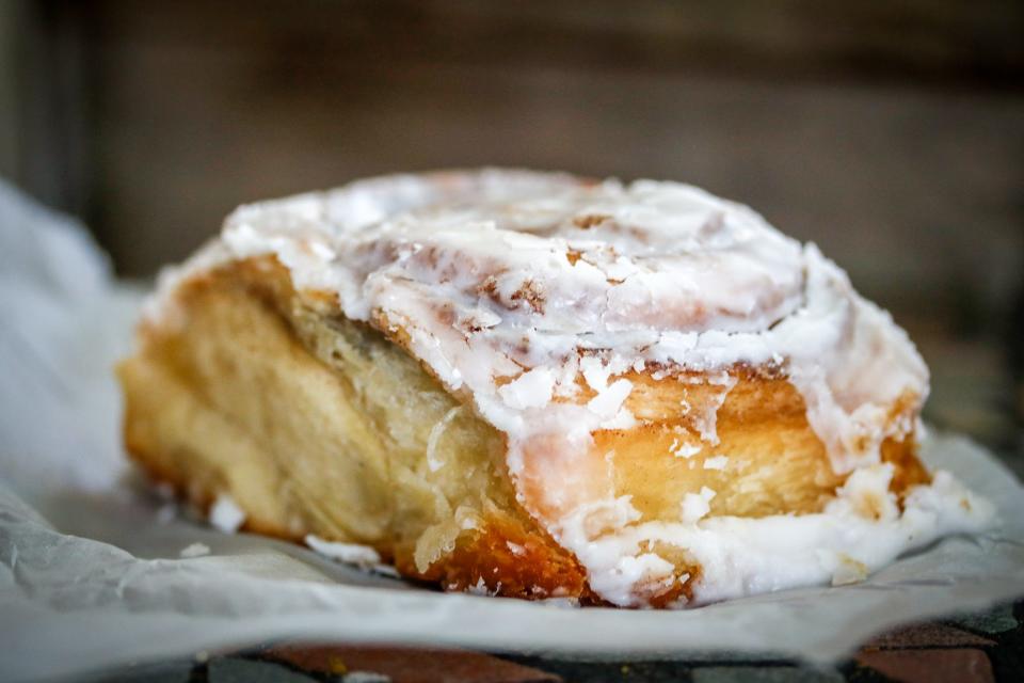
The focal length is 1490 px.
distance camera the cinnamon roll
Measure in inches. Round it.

7 inches

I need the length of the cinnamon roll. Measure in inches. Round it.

4 inches

